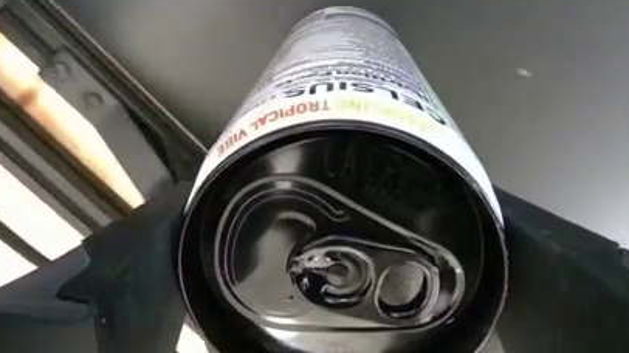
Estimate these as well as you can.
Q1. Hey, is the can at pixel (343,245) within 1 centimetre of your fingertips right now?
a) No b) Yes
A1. a) No

